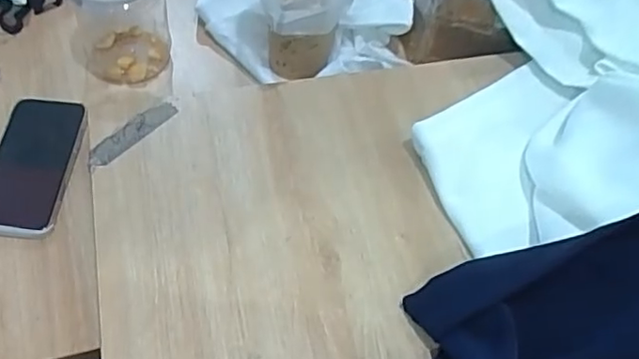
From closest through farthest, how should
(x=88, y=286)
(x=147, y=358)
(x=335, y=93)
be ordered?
(x=147, y=358)
(x=88, y=286)
(x=335, y=93)

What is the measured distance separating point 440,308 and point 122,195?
0.906 feet

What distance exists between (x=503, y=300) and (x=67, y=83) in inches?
19.18

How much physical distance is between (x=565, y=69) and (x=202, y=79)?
35.7 cm

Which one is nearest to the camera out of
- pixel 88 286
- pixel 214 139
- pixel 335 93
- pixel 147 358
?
pixel 147 358

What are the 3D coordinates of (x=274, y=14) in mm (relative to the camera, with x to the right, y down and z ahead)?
(-42, -138, 516)

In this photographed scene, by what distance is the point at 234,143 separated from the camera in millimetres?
542

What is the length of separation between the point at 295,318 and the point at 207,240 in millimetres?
99

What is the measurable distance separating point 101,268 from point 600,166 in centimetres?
39.9

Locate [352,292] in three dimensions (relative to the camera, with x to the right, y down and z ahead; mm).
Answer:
(24, 91, 471)

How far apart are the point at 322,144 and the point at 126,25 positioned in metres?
0.290

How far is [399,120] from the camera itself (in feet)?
1.909

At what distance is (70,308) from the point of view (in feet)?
1.534

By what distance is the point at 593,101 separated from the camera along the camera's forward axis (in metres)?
0.562

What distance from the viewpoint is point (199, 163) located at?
0.522m

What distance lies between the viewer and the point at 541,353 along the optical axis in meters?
0.416

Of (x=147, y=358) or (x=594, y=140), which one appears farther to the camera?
(x=594, y=140)

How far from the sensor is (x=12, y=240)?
1.621ft

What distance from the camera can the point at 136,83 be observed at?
636mm

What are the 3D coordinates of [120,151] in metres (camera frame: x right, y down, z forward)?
(-0.185, -0.026, 0.522)

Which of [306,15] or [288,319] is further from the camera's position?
[306,15]

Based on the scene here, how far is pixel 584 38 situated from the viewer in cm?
61.0

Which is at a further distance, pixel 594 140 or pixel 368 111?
pixel 368 111
